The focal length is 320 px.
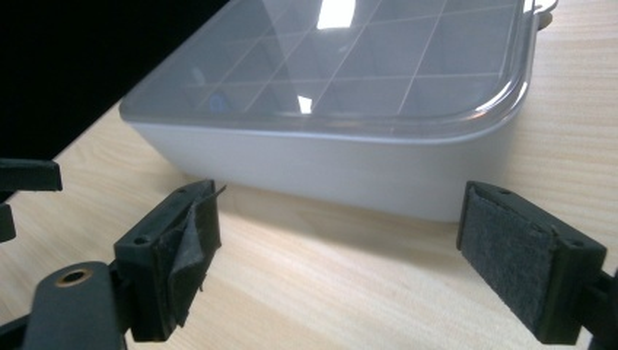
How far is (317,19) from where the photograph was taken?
0.315m

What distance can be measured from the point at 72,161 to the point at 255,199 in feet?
1.056

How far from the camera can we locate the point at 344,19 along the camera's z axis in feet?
0.967

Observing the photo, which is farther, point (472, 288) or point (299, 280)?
point (299, 280)

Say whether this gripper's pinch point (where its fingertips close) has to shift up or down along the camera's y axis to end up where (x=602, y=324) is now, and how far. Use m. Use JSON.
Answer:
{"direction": "down", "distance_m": 0.022}

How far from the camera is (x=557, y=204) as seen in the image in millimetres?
187

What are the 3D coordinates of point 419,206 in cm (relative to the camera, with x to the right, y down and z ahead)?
(6.5, 1.9, 18.7)

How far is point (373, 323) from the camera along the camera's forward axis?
180mm

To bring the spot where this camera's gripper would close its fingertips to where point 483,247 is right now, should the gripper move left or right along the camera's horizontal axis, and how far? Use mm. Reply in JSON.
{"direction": "right", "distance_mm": 39}

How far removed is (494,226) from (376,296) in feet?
0.408

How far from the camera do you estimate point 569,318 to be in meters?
0.065

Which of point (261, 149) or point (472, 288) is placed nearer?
point (472, 288)

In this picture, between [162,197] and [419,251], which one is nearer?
[419,251]

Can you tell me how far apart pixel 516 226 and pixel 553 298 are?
1.5cm

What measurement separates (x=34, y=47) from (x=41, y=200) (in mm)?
331

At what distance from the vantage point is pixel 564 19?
0.926 feet

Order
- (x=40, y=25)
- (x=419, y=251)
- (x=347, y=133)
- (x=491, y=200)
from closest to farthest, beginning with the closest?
(x=491, y=200) < (x=347, y=133) < (x=419, y=251) < (x=40, y=25)

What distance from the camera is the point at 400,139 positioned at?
0.147 metres

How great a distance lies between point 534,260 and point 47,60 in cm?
75.0

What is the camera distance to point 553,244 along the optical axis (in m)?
0.061

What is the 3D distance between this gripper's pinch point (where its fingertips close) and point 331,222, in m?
0.123

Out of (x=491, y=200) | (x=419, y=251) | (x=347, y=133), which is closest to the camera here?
(x=491, y=200)

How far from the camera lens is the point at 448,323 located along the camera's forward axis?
0.168 metres

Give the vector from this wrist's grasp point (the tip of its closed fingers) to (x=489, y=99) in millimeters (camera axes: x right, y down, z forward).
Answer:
(71, -40, 28)

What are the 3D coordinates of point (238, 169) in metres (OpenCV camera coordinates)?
(-0.057, -0.004, 0.259)

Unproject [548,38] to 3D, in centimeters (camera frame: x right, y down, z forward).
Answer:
(21.0, -11.9, 27.4)

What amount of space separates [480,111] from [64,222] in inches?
16.05
